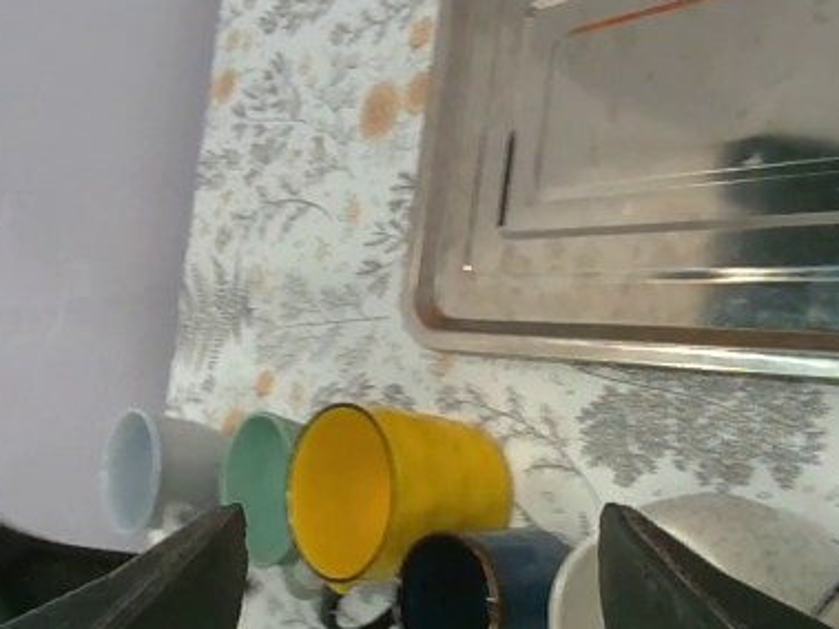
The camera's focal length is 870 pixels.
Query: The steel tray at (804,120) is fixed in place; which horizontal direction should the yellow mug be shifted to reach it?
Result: Right.
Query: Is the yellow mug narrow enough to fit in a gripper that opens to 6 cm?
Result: Nope.
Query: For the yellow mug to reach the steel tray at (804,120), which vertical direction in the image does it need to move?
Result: Up.
